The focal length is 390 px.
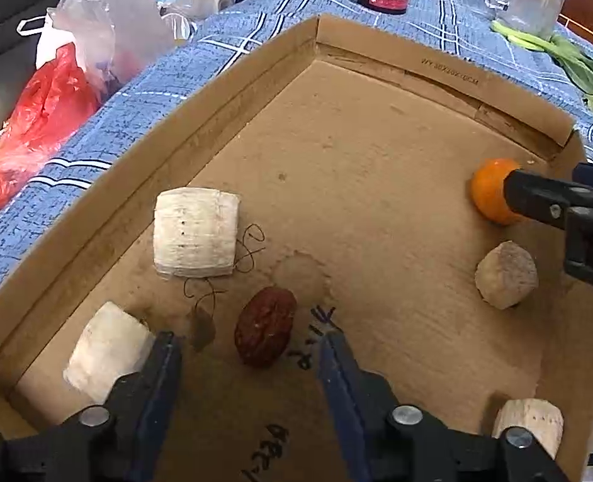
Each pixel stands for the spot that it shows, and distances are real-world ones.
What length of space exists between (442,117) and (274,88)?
116 millimetres

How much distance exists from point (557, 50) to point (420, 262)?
403 mm

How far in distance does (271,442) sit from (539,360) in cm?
12.6

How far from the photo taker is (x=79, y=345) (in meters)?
0.109

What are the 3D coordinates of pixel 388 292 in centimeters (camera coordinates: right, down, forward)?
(3.9, 2.1, 15.9)

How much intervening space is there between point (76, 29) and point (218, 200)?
618mm

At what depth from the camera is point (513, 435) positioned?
69mm

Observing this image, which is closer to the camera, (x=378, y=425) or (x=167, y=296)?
(x=378, y=425)

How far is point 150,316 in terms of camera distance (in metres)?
0.141

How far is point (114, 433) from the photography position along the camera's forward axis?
0.070 m

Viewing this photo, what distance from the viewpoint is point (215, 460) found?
11.3 cm

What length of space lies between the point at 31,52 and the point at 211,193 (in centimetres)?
89.0

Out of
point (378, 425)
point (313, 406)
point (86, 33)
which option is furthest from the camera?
point (86, 33)

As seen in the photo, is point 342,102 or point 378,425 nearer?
point 378,425

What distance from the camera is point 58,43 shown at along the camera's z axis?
1.782 feet

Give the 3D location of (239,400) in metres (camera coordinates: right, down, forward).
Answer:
(-0.019, 0.056, 0.127)

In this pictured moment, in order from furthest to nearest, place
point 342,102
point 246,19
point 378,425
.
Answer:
point 246,19 > point 342,102 > point 378,425

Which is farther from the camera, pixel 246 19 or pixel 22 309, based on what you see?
pixel 246 19

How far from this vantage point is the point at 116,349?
0.108 metres

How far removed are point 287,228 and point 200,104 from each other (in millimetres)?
73

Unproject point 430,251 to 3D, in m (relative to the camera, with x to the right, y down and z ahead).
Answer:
(0.064, 0.005, 0.175)

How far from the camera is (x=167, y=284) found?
15.0 centimetres

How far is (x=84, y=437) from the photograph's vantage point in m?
0.063
